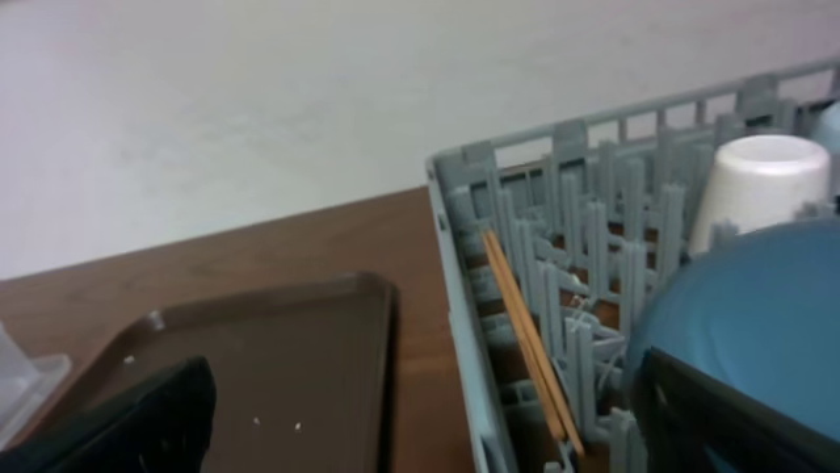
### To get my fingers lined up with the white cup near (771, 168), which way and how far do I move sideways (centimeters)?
right by 21.4 cm

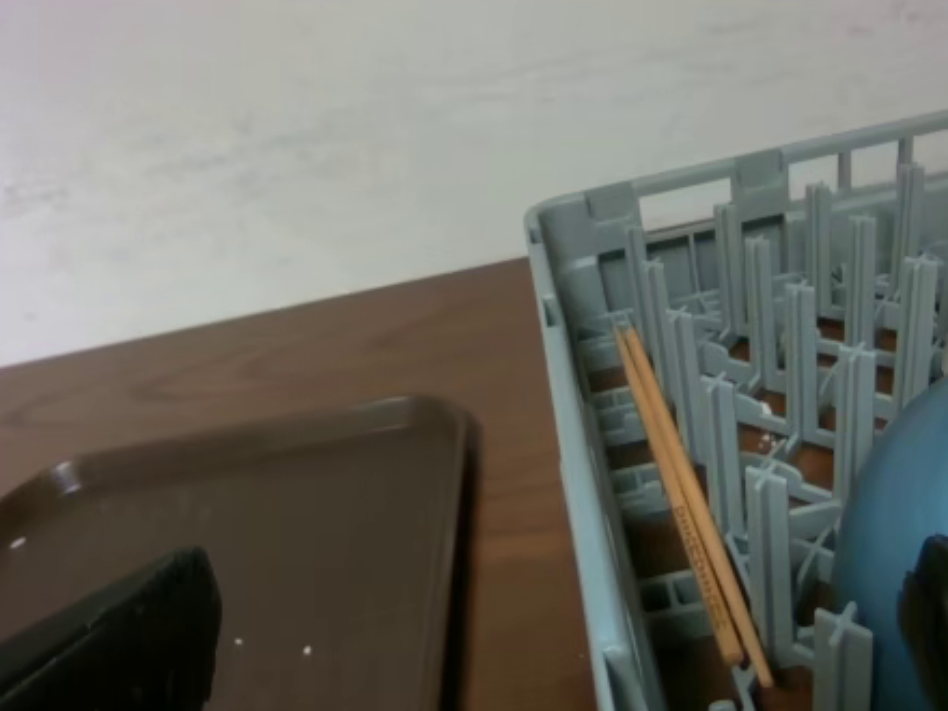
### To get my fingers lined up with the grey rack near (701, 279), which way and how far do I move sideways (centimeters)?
right by 9.9 cm

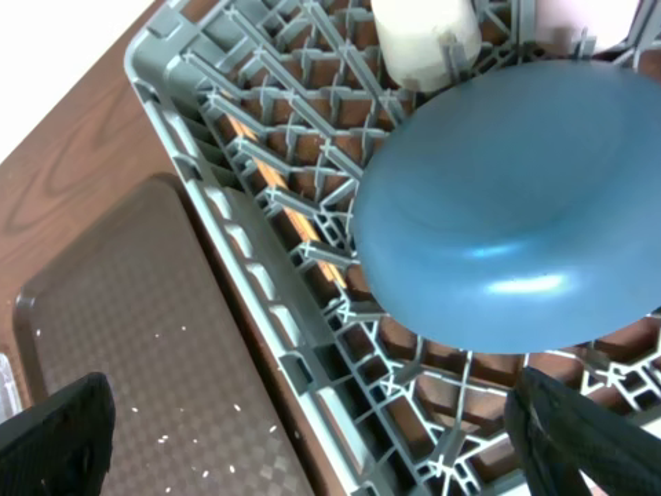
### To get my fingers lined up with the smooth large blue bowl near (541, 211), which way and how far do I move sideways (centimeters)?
right by 12.0 cm

